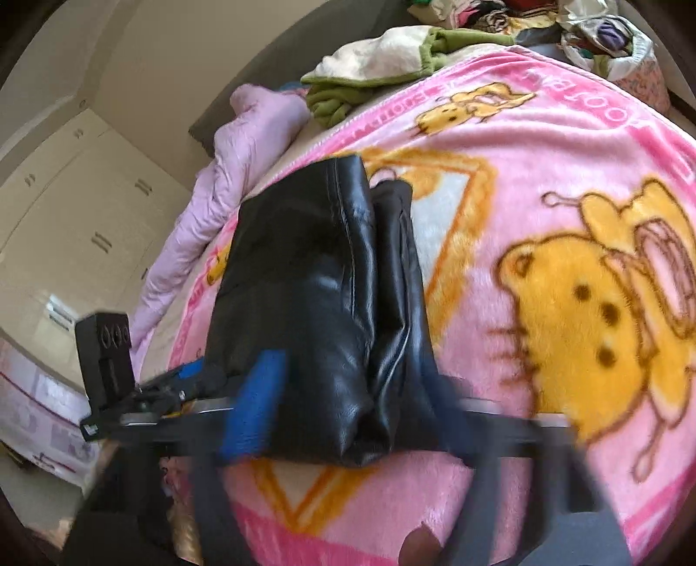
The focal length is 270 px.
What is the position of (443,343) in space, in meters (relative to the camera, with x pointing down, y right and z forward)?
(0.041, 0.069, 0.176)

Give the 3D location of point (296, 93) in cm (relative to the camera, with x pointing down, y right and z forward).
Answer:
(-103.3, -26.5, 115.2)

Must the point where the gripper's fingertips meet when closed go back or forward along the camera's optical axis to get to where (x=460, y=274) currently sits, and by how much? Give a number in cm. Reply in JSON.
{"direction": "forward", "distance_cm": 6.8}

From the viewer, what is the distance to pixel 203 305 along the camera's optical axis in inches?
21.93

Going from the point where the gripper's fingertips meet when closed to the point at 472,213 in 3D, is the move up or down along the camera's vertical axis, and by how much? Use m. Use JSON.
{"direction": "up", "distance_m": 0.102}

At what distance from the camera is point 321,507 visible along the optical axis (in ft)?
0.523

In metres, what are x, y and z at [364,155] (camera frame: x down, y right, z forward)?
(-0.230, 0.032, 0.432)

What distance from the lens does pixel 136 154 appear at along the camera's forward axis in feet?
6.506

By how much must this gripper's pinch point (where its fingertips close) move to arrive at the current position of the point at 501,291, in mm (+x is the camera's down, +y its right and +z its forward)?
(-33, 108, 35)

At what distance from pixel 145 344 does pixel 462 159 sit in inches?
50.53

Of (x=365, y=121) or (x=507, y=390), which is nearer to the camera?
(x=507, y=390)

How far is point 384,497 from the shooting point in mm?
140

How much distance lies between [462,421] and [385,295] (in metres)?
0.087

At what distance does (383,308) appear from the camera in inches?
5.59

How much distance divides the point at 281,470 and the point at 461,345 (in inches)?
7.67

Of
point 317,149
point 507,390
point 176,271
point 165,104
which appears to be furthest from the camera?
point 165,104

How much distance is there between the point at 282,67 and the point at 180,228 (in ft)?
4.797

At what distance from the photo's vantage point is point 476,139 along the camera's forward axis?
26.2 cm

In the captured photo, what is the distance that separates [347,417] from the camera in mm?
104

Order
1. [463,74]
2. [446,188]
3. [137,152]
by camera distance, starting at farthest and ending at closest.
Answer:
[137,152] → [463,74] → [446,188]

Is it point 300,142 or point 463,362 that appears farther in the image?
point 300,142

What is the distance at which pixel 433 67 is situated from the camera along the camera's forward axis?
0.540m

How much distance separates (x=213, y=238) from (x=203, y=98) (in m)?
1.777

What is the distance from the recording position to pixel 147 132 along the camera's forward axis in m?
1.862

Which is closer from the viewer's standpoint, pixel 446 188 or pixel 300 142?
pixel 446 188

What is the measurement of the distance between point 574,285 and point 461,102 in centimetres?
38.9

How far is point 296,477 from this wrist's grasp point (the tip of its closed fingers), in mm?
152
